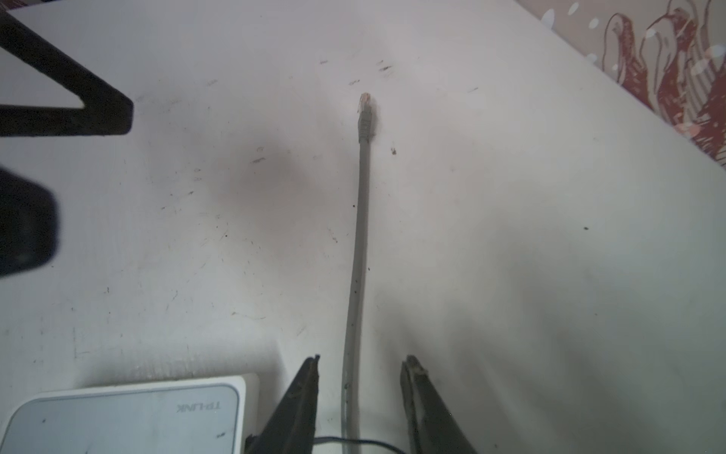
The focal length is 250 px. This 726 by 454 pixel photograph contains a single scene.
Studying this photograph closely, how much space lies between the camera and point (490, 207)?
7.75 inches

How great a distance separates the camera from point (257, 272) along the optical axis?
16.7 centimetres

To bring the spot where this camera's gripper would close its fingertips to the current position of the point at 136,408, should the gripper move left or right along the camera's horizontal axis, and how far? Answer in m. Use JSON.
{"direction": "left", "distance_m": 0.102}

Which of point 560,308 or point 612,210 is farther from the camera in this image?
point 612,210

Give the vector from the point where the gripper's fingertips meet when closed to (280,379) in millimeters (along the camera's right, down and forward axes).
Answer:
(-44, 31, 48)

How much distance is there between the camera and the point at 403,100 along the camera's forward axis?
0.240 meters

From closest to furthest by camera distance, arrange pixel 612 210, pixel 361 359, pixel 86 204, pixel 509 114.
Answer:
pixel 361 359 → pixel 86 204 → pixel 612 210 → pixel 509 114

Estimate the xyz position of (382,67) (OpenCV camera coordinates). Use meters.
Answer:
(0.021, -0.147, 0.258)

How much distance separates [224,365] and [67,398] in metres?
0.064

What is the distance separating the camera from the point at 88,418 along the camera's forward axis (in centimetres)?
11.5

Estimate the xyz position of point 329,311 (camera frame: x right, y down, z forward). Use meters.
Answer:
(-0.020, 0.051, 0.159)

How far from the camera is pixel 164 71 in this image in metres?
0.239

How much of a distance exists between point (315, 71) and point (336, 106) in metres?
0.050

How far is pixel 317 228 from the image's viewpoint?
182 mm

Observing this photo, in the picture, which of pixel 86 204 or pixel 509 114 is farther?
pixel 509 114

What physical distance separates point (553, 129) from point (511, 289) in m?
0.157

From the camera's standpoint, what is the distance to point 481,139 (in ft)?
0.739

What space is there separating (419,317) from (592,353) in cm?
10.9

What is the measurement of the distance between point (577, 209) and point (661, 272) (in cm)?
6.5

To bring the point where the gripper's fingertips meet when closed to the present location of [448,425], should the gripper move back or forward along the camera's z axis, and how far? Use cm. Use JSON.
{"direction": "back", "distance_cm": 3.1}

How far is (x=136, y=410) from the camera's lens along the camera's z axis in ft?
0.382

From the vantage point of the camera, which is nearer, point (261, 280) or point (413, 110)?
point (261, 280)

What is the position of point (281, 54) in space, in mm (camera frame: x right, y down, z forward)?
(-81, -159, 258)

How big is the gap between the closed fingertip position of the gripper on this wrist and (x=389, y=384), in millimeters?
63

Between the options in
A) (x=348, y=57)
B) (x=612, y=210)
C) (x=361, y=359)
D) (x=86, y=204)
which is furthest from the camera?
(x=348, y=57)

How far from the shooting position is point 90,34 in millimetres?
255
